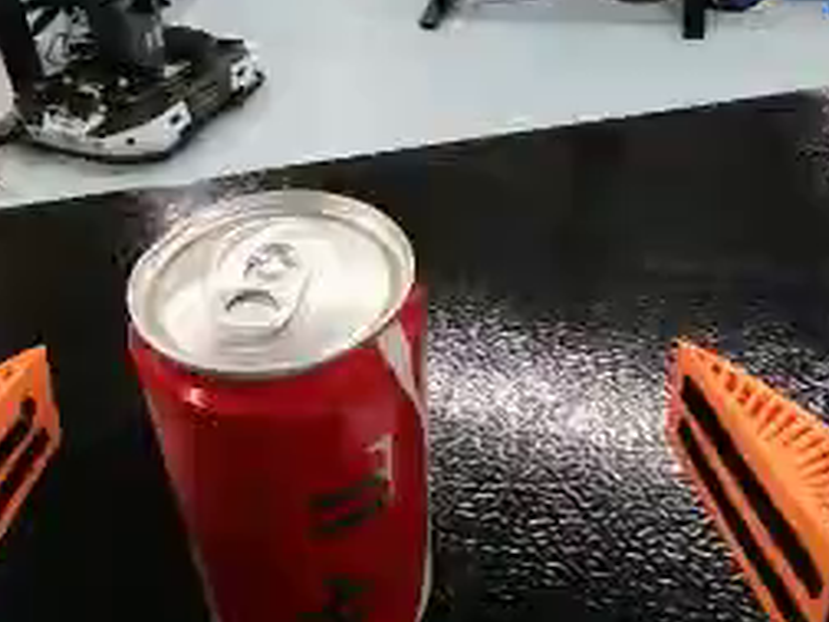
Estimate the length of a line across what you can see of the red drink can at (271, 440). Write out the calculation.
Physical size ≈ 5.3 cm
Edges: (158, 445), (425, 434)
Size in pixels = √((425 − 158)² + (445 − 434)²) = 267 px
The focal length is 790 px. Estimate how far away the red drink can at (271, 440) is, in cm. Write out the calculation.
Distance from the camera = focal length × physical size / size in pixels = 790 × 5.3 / 267 = 15.7 cm
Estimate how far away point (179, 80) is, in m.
2.20
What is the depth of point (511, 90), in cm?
232.3
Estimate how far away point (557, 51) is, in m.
2.55
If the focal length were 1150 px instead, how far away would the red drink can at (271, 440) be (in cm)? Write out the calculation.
Distance from the camera = focal length × physical size / size in pixels = 1150 × 5.3 / 267 = 22.8 cm
